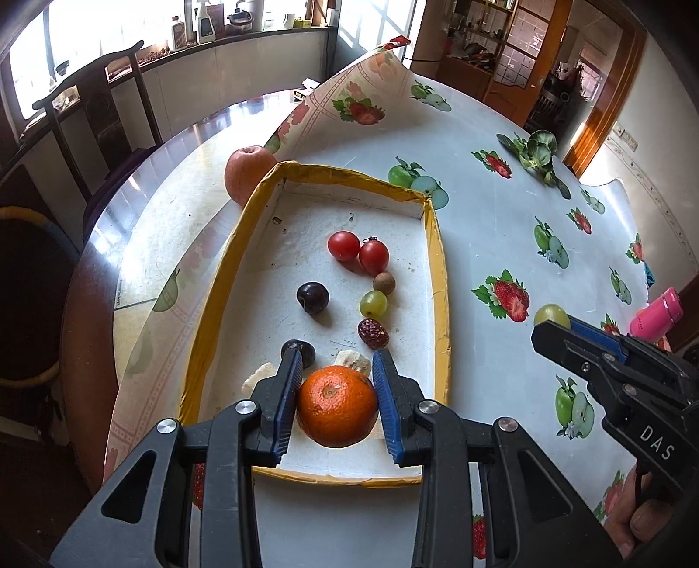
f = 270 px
If the arm was aimed at the green grape at (375,304) but stopped at the red apple at (248,164), on which side of its target did it miss, left or right?
Answer:
left
In a mirror-image copy of the picture, is the green grape at (375,304) farther left than the red apple at (248,164)?
Answer:
yes
